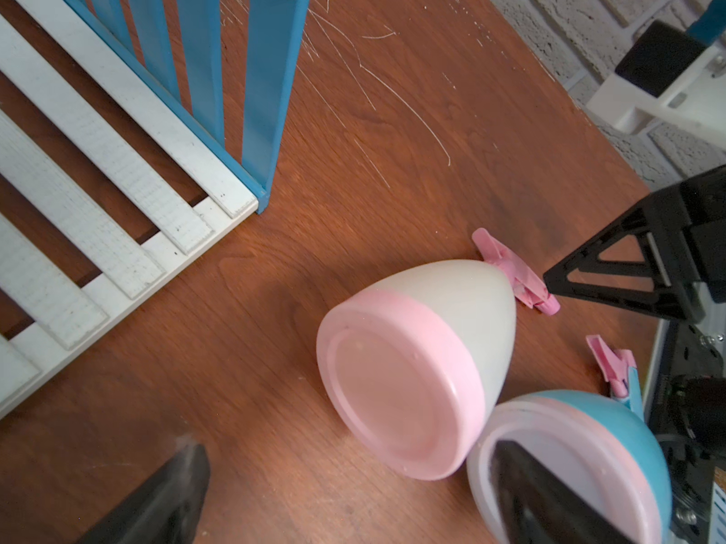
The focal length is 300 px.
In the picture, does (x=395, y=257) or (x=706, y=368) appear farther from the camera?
(x=706, y=368)

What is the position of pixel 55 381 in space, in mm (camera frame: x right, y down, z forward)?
(-144, 48, 137)

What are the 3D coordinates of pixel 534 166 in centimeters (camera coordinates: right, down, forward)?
(18.4, -10.6, 33.8)

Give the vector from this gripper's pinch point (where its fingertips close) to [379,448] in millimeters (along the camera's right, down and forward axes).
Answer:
(11, 31, 60)

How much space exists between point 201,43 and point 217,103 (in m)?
0.028

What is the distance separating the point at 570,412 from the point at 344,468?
122 mm

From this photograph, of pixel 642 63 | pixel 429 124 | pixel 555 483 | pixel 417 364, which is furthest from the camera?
pixel 429 124

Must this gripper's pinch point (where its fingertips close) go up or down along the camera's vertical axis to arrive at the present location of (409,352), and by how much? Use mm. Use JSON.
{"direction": "up", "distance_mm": 23}

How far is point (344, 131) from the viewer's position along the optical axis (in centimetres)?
24.8

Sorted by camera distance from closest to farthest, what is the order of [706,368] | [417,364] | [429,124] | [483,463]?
[417,364], [483,463], [429,124], [706,368]

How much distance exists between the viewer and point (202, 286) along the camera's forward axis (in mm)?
173

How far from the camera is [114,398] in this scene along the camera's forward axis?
0.143 meters

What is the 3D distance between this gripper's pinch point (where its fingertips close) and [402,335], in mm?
44

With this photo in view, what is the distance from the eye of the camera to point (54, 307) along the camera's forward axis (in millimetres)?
132

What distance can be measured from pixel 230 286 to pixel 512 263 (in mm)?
216

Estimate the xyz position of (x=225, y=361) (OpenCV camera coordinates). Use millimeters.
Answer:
(-77, 47, 166)

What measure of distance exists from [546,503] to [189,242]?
17.4 cm

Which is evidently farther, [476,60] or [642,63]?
[476,60]

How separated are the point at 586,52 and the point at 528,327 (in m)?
0.382

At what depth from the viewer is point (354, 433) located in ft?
0.539

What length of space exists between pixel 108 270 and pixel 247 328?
0.072m

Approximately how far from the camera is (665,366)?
0.309m

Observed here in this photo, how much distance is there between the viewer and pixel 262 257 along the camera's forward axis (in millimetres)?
191

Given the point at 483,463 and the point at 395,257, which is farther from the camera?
the point at 395,257

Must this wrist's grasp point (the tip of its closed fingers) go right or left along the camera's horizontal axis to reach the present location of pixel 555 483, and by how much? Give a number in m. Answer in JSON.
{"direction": "right", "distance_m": 0.049}

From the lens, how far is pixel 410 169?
265 mm

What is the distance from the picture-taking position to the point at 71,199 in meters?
0.148
